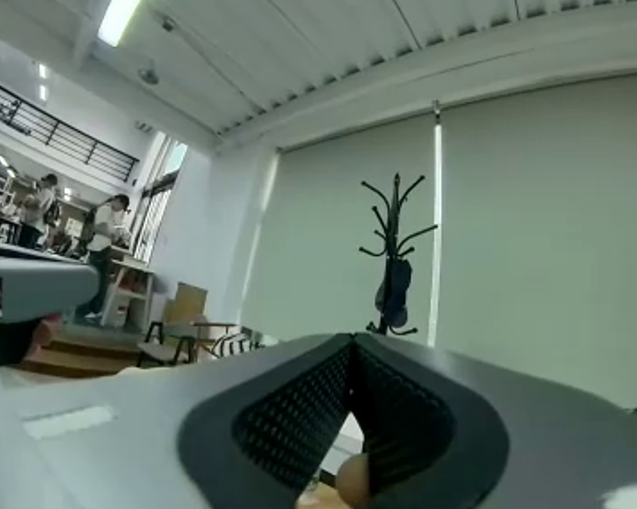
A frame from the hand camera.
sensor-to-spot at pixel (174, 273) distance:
3.22 m.
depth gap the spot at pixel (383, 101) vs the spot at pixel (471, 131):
0.37 m.
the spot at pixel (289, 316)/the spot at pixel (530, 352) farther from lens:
The spot at pixel (289, 316).
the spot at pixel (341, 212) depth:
2.01 m.
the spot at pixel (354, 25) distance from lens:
1.42 m.
